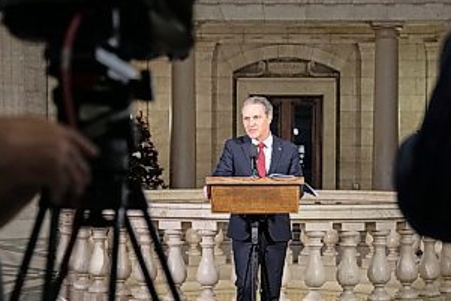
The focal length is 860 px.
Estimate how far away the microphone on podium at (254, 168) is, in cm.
602.3
